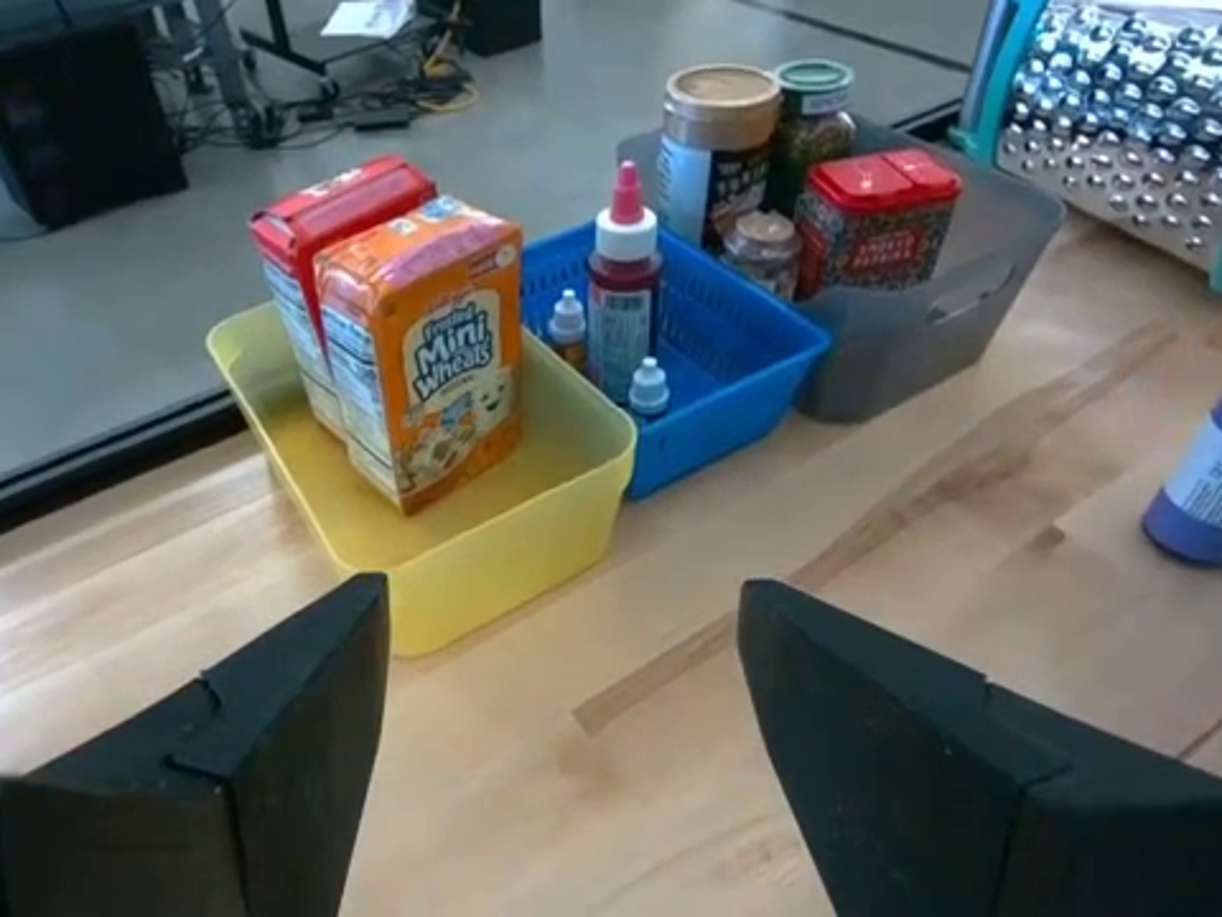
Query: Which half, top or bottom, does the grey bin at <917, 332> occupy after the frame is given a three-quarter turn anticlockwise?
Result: bottom
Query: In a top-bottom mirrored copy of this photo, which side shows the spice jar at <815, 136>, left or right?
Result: right
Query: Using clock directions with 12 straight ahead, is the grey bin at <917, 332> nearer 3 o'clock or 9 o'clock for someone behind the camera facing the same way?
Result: 3 o'clock
